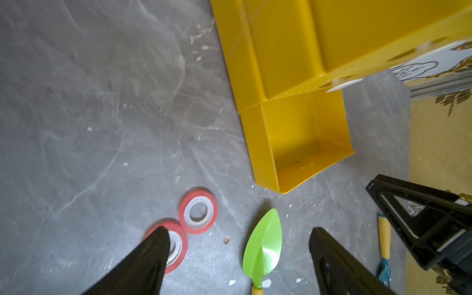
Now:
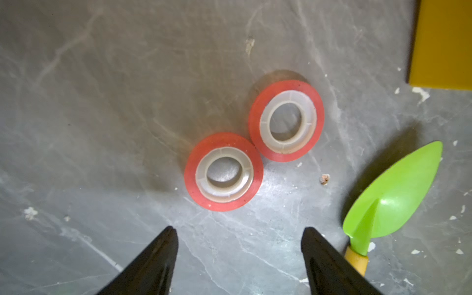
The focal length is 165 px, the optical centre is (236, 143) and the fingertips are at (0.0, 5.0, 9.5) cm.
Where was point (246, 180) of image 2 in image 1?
[177, 250]
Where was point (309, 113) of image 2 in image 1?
[210, 205]
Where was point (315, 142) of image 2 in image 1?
[215, 219]
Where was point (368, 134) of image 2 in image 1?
[245, 209]
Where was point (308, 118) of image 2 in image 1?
[209, 207]
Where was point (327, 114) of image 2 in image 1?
[220, 203]
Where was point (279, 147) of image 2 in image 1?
[196, 226]
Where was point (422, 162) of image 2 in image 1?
[271, 220]
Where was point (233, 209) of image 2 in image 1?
[170, 272]
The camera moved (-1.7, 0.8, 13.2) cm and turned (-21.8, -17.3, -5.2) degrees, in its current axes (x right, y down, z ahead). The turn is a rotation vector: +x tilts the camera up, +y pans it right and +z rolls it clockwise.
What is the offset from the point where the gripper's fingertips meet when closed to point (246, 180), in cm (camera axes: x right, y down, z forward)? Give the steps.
In image 1: (177, 250)
Lens distortion: small
Corrected for the turn = (177, 250) rotated by (21.8, 17.3, 5.2) degrees = (229, 169)
Parallax in x = 229 - 246 = -17 px
Pixels from centre = 229 - 236 = -7 px
Depth = (focal length * move right - pixels from centre * move ahead) / parallax = (165 * (-1.7) - (-7) * 13.2) / (-17) = (-280.5 - (-92.4)) / (-17) = -188.1 / (-17) = 11.1 cm
Right of the camera: about 0.6 cm
Down from the camera: about 2.3 cm
Offset = (right, down, depth) - fingertips = (0.6, 2.3, 11.1) - (0.0, 5.0, 9.5) = (0.6, -2.7, 1.6) cm
Would closing now pinch that exact spot? no
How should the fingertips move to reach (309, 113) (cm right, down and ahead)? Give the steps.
In image 1: (210, 205)
Lens distortion: small
Corrected for the turn = (210, 205) rotated by (21.8, 17.3, 5.2) degrees = (258, 139)
Parallax in x = 258 - 309 = -51 px
Pixels from centre = 258 - 236 = 22 px
Depth = (focal length * move right - pixels from centre * move ahead) / parallax = (165 * (-1.7) - 22 * 13.2) / (-51) = (-280.5 - 290.4) / (-51) = -570.9 / (-51) = 11.2 cm
Right of the camera = (x - centre x) * depth / focal length = (309 - 236) * 11.2 / 165 = 5.0 cm
Down from the camera = (y - centre y) * depth / focal length = (113 - 143) * 11.2 / 165 = -2.0 cm
Offset = (right, down, depth) - fingertips = (5.0, -2.0, 11.2) - (0.0, 5.0, 9.5) = (5.0, -7.0, 1.7) cm
Would closing now pinch that exact spot? no
